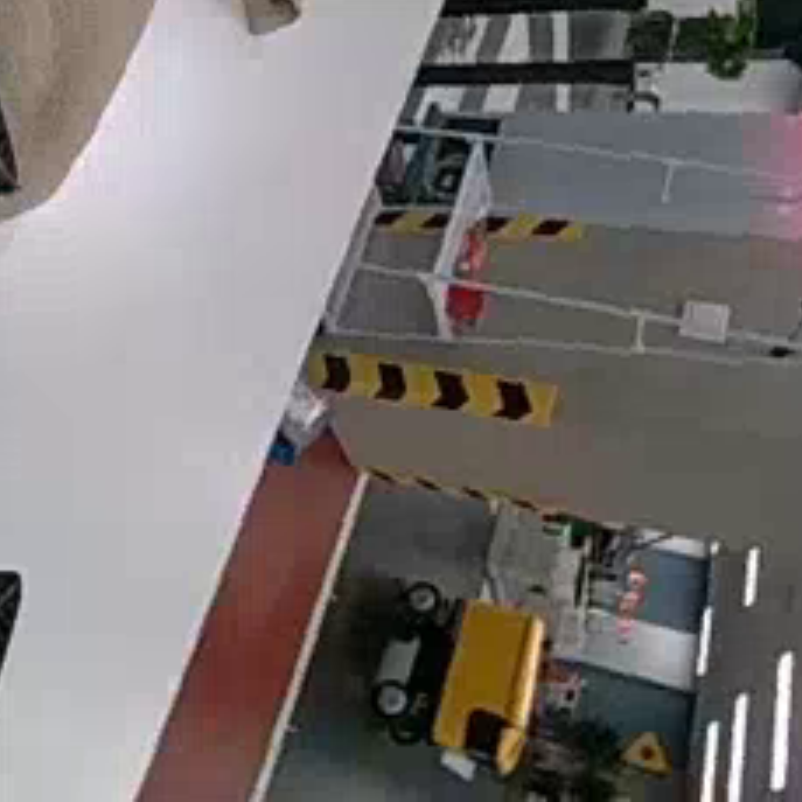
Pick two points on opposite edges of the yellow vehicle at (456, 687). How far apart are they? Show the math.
Physical span ≈ 70.9 cm
Opposite edges: (440, 744), (481, 603)
Span in the image = sqrt((481 - 440)^2 + (744 - 603)^2) = 147 px
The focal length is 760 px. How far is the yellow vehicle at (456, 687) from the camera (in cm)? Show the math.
Depth = focal length * physical span / span in the image = 760 * 70.9 / 147 = 366.6 cm
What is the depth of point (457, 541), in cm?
515.2
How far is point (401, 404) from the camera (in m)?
2.456
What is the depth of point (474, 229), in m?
2.302
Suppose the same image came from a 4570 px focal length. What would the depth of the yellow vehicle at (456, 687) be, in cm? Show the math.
Depth = focal length * physical span / span in the image = 4570 * 70.9 / 147 = 2204.2 cm
